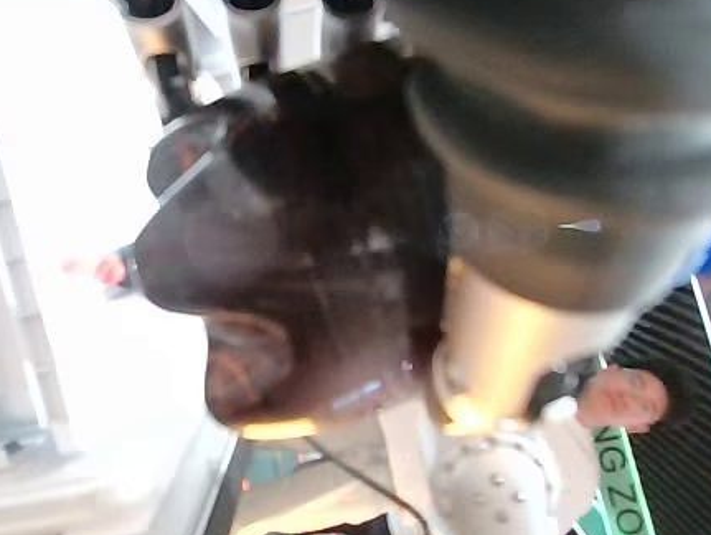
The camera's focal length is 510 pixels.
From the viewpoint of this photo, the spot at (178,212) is 9.5 cm away.
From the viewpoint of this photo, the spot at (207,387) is 10.4 cm away.
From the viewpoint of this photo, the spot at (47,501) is 25.1 cm away.
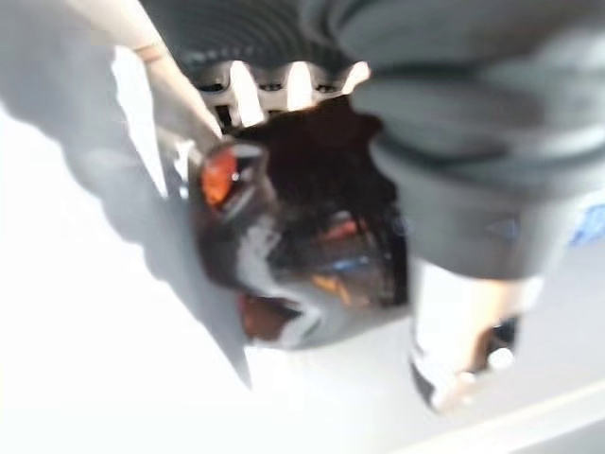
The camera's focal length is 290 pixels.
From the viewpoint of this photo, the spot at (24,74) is 6.0 cm away.
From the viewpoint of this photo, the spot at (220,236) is 8.0 cm away.
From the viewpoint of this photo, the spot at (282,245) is 8.3 cm away.
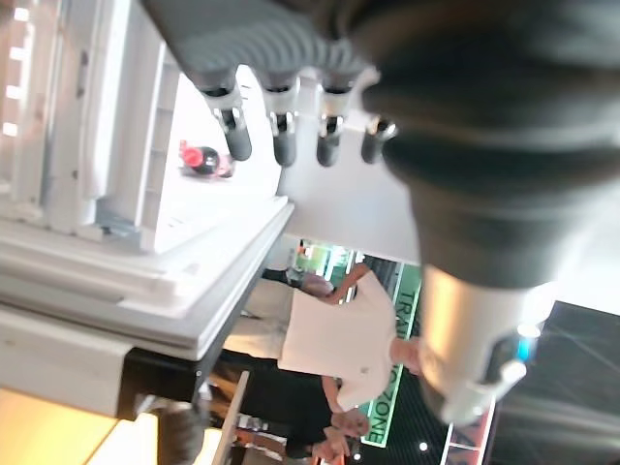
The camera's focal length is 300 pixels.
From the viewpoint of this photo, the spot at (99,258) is 23.3 cm away.
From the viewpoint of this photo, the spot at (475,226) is 6.3 cm away.
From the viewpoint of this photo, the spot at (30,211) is 25.2 cm away.
